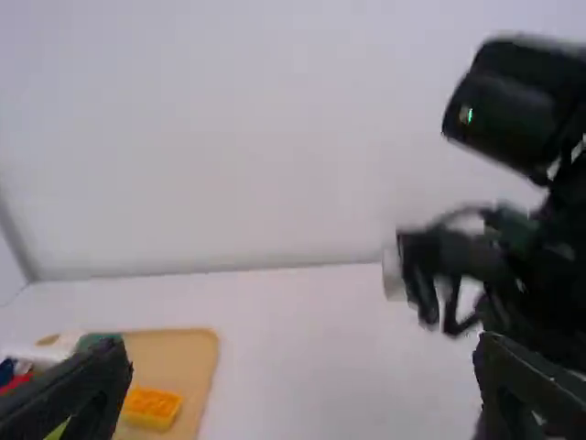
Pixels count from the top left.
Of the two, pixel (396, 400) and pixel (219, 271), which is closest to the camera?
pixel (396, 400)

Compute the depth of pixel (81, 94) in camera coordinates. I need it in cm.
53.5

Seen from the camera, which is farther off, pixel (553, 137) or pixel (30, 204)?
pixel (30, 204)

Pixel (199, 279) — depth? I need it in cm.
62.6

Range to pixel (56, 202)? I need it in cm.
61.5

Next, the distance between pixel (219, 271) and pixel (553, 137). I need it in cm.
59.2

